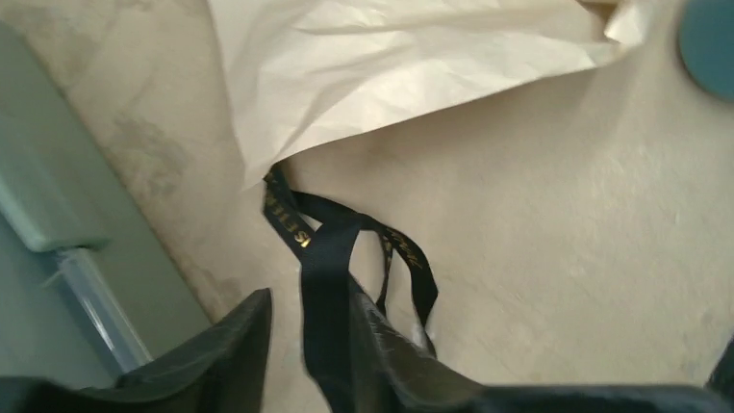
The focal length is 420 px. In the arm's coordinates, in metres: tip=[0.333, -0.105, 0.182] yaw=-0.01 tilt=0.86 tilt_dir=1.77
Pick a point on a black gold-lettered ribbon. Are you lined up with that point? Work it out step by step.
Black gold-lettered ribbon: at (321, 247)
Spot straight below the gripper: (374, 265)
Offset right in the picture ≈ -0.040 m
Offset up in the picture ≈ 0.014 m
Picture right, in the arm's axes = (cos(yaw), sin(yaw)) = (cos(-0.01), sin(-0.01)) = (1.000, -0.010)
Picture up, in the arm's axes = (-sin(yaw), cos(yaw)) = (0.010, 1.000)
Move = offset right · picture right + offset up · picture up = -0.040 · (1.000, -0.010) + 0.014 · (0.010, 1.000) = (-0.040, 0.014) m
Target = tip + move = (0.333, -0.105) + (-0.040, 0.014) = (0.293, -0.091) m
Length of the move = √((-0.040)² + 0.014²) = 0.042 m
Lined up (within 0.02 m)? 0.042 ≥ 0.02, so no
